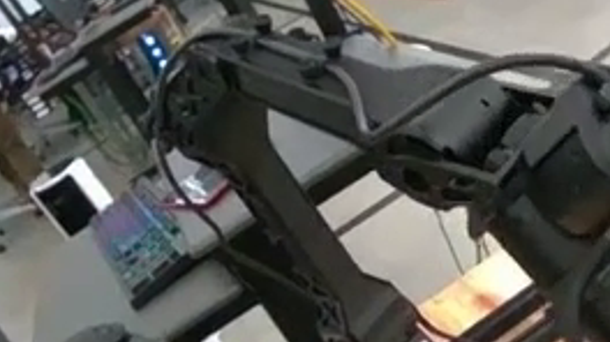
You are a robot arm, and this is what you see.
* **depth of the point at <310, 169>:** 103.3 centimeters.
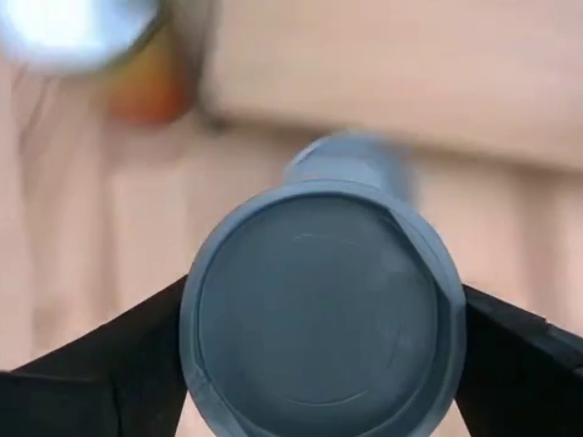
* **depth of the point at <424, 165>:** 24.8 centimeters.
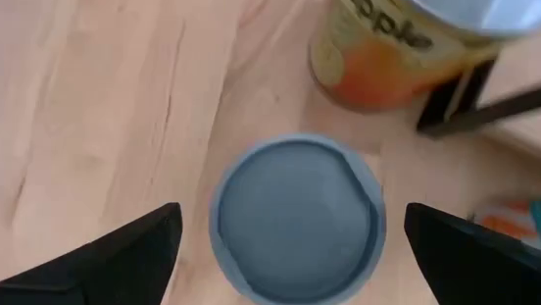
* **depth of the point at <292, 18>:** 18.0 centimeters.
